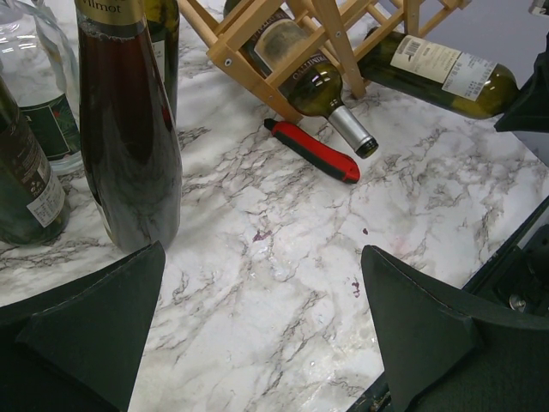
the spot at (24,144) further than 12 cm from cam
True or false?
True

depth from camera for the spot at (161,240)
Measure in centimetres. Roughly is fine.
34

Estimate depth: the spot at (259,174). Measure in centimetres. Roughly is fine.
46

What is the distance between the camera and the spot at (409,351)? Measure in centimetres. Roughly is fine.
10

Please report the distance between the lens and the spot at (319,161). Measure in centimetres. Roughly is fine.
48

depth from camera for the spot at (393,178)
Measure in centimetres. Roughly is fine.
52

how far the spot at (319,161) from the spot at (259,174)
Measure in centimetres. Roughly is fine.
9

What's the z-distance of the spot at (516,113) from the camera? Measure in centimetres. Roughly is fine.
43

